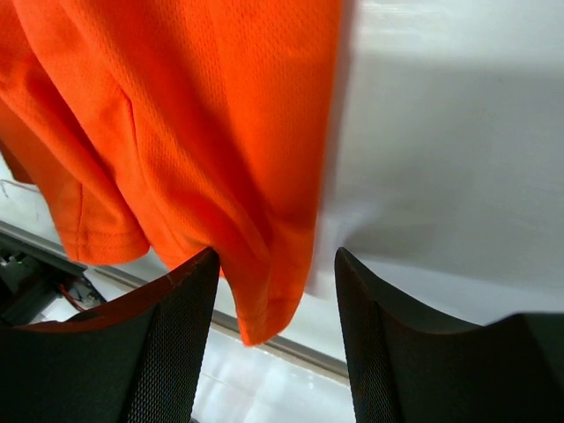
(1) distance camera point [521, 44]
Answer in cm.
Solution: 7.5
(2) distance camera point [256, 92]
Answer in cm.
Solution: 10.3
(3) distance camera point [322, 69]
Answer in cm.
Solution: 9.4
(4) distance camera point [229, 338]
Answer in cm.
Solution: 26.0
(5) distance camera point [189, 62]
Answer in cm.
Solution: 10.6
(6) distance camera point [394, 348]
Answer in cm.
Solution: 6.3
